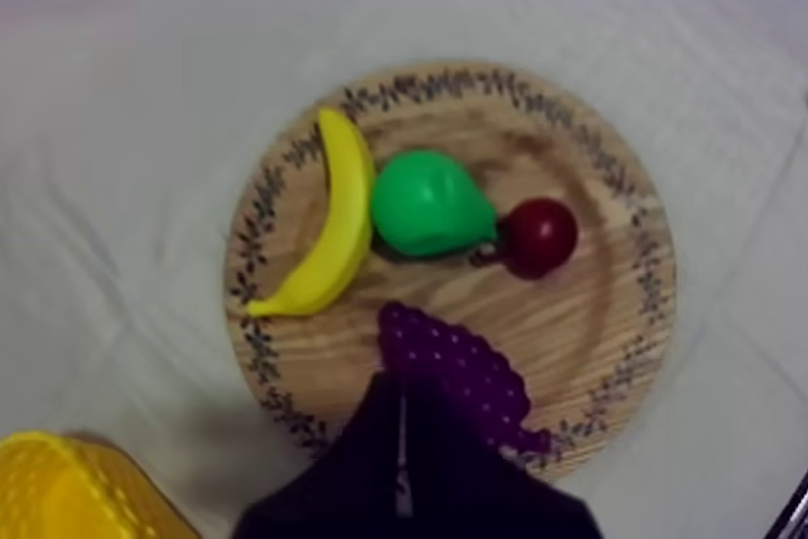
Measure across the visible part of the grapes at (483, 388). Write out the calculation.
Actual span ~ 14.0 cm
Endpoints: (380, 313), (553, 440)
Apparent span = sqrt((553 - 380)**2 + (440 - 313)**2) = 215 px
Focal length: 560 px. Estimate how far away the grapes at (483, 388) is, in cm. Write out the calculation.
Distance from the camera = focal length * actual span / apparent span = 560 * 14.0 / 215 = 36.5 cm
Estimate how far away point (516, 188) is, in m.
0.39
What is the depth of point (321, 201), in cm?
39.9
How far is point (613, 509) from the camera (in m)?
0.35
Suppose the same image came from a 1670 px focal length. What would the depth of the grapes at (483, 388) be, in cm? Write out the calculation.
Distance from the camera = focal length * actual span / apparent span = 1670 * 14.0 / 215 = 108.7 cm
